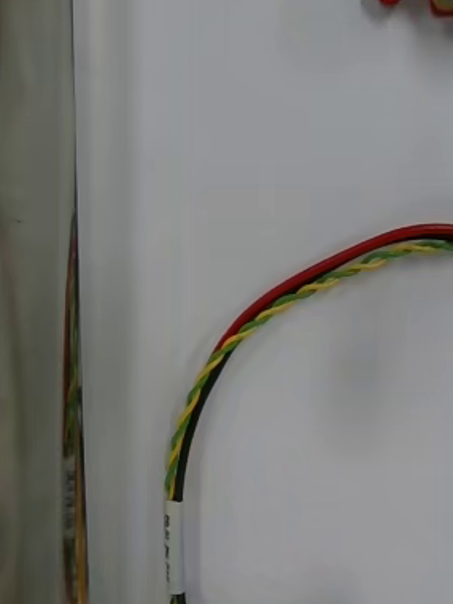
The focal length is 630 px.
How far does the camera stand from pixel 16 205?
12.0cm

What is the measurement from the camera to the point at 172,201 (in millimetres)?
135

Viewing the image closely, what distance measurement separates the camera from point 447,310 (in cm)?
13.0

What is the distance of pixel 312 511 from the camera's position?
0.456 feet

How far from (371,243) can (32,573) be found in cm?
9.9

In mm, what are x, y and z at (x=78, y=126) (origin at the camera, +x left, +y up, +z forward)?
(30, 36, 135)

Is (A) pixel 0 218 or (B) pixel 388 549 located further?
(B) pixel 388 549

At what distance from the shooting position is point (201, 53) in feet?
0.431

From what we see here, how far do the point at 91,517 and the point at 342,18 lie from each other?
0.396ft

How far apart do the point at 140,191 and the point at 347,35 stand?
52mm

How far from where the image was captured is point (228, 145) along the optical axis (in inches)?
5.21

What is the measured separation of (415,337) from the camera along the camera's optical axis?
0.132 metres

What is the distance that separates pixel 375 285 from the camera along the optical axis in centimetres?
13.2

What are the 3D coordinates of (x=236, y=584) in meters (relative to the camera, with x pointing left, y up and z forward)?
(-0.002, -0.067, 0.143)

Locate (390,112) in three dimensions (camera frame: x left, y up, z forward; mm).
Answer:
(-33, 38, 128)

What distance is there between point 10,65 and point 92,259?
40mm

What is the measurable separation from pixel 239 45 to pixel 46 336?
0.070 m

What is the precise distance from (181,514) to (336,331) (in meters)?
0.055

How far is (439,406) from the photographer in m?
0.133
